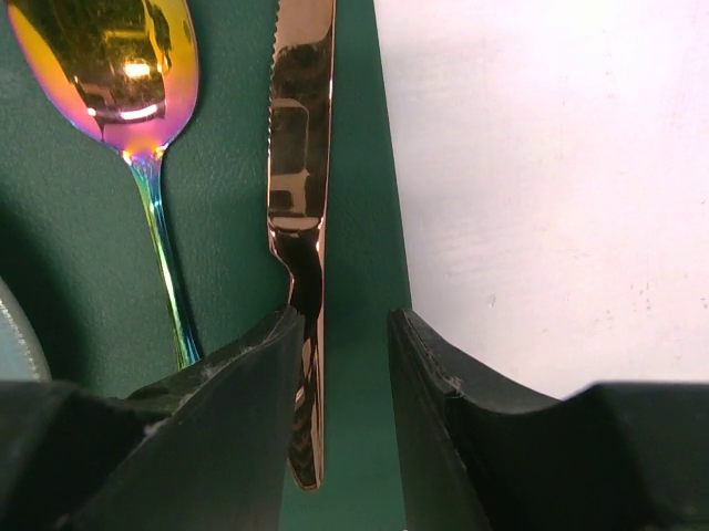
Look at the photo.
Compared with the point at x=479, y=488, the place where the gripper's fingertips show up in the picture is higher.
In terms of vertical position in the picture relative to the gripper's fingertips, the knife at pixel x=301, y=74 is further up.
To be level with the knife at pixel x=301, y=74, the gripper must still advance 5.1 centimeters.
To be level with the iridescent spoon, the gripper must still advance 2.6 centimeters.
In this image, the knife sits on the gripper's left.
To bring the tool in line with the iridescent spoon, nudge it left.
